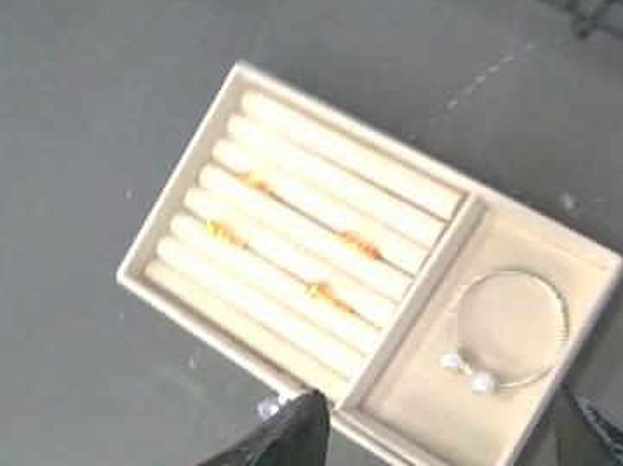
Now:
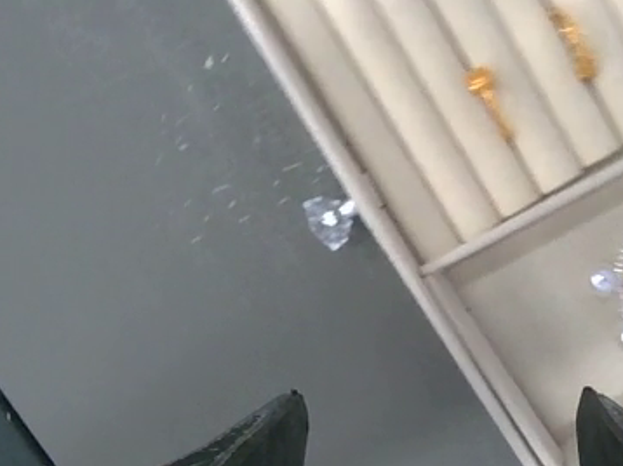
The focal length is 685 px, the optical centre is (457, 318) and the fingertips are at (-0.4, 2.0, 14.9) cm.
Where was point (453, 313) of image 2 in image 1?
[357, 423]
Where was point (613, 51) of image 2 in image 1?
[383, 235]
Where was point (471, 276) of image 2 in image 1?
[363, 395]
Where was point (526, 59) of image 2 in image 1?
[338, 265]
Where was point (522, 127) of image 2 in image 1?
[353, 300]
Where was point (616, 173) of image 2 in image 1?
[414, 293]
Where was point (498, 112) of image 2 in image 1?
[338, 299]
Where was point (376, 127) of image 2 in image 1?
[278, 345]
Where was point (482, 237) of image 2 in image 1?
[359, 370]
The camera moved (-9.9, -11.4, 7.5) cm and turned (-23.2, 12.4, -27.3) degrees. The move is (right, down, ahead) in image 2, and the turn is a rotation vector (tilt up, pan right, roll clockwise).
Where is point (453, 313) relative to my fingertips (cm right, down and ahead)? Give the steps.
Same point in image 1: (357, 423)
Lens distortion: small
With the camera's turn undone = (357, 423) rotated by (23.2, -12.4, 27.3) degrees = (223, 46)
Shift in y = 46 - 313 = -267 px
Pixels from centre = 46 - 318 = -272 px
Depth = (focal length · move down - pixels from centre · move ahead) / shift = (685 · (-11.4) - (-272) · 7.5) / (-267) = (-7809 - (-2040)) / (-267) = -5769 / (-267) = 21.6 cm
Right of the camera = (x - centre x) · depth / focal length = (453 - 457) · 21.6 / 685 = -0.1 cm
Down from the camera = (y - centre y) · depth / focal length = (313 - 318) · 21.6 / 685 = -0.2 cm
Offset = (right, down, depth) - fingertips = (-0.1, -0.2, 21.6) - (-0.4, 2.0, 14.9) = (0.3, -2.2, 6.7) cm
Between the fingers? no
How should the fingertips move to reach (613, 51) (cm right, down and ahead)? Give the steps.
Same point in image 1: (383, 235)
Lens distortion: small
With the camera's turn undone = (383, 235) rotated by (23.2, -12.4, 27.3) degrees = (339, -152)
Shift in x = 339 - 613 = -274 px
Pixels from centre = 339 - 457 = -118 px
Depth = (focal length · move right - pixels from centre · move ahead) / shift = (685 · (-9.9) - (-118) · 7.5) / (-274) = (-6781.5 - (-885)) / (-274) = -5896.5 / (-274) = 21.5 cm
Right of the camera = (x - centre x) · depth / focal length = (613 - 457) · 21.5 / 685 = 4.9 cm
Down from the camera = (y - centre y) · depth / focal length = (51 - 318) · 21.5 / 685 = -8.4 cm
Offset = (right, down, depth) - fingertips = (4.9, -8.4, 21.5) - (-0.4, 2.0, 14.9) = (5.3, -10.4, 6.6) cm
Between the fingers? no
